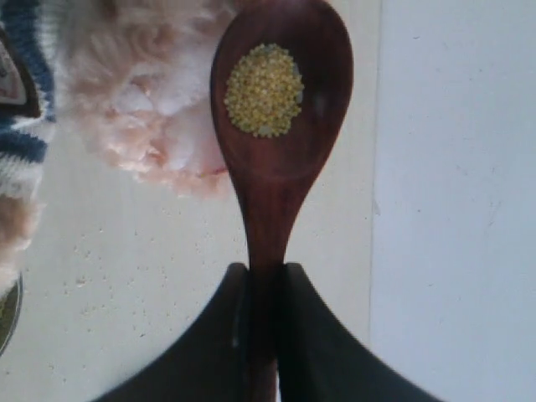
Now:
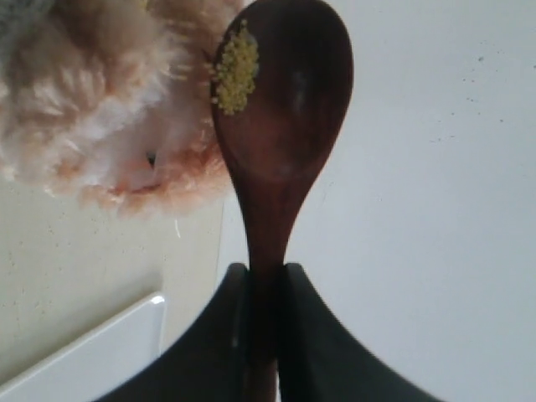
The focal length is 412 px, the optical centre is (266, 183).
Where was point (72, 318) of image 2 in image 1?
hidden
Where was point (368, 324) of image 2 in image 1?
out of view
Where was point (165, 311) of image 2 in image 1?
hidden
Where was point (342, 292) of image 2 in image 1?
[525, 338]
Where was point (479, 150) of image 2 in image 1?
out of view
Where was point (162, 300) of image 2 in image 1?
hidden
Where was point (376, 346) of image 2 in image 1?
out of view
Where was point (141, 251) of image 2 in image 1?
hidden
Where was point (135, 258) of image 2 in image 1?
hidden
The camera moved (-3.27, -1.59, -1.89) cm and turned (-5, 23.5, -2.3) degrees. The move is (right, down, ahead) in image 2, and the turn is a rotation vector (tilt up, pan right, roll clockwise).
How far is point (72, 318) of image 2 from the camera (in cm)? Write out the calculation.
Same point in image 1: hidden, so can't triangulate
Depth by eye ≈ 39.9 cm
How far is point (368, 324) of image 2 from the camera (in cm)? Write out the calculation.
Same point in image 1: out of view, so can't triangulate
Depth by eye ≈ 55.6 cm
